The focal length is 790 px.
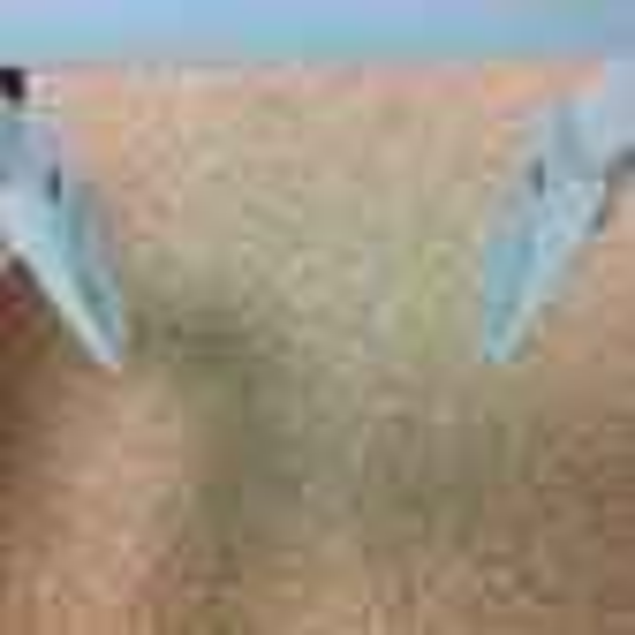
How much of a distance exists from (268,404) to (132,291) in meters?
0.084

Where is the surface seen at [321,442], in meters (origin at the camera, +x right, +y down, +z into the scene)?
(-0.001, 0.047, 0.303)

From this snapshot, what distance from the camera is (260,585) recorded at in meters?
0.278

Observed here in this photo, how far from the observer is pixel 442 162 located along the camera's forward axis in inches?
14.39

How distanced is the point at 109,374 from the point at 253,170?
0.386ft

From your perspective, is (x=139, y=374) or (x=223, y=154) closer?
(x=139, y=374)

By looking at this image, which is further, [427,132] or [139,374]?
[427,132]

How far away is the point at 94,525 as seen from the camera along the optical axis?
0.297m

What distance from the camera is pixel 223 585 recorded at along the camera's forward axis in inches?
11.02

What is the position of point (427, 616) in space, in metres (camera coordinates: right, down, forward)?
(0.034, 0.100, 0.267)

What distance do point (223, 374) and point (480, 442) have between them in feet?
0.345

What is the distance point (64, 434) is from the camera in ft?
1.040

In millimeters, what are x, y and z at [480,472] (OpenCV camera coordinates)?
(56, 56, 290)

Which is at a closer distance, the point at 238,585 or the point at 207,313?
the point at 238,585

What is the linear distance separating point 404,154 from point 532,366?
0.397 ft

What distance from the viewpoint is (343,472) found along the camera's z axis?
0.971ft

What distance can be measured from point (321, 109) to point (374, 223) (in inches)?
2.92

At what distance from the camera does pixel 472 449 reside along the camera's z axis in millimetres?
294

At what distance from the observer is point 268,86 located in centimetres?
40.0

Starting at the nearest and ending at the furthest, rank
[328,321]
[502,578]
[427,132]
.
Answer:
[502,578] → [328,321] → [427,132]

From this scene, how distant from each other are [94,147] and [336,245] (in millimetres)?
137

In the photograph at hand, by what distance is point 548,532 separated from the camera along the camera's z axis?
0.276 metres

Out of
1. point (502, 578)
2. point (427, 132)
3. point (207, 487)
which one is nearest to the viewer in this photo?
point (502, 578)
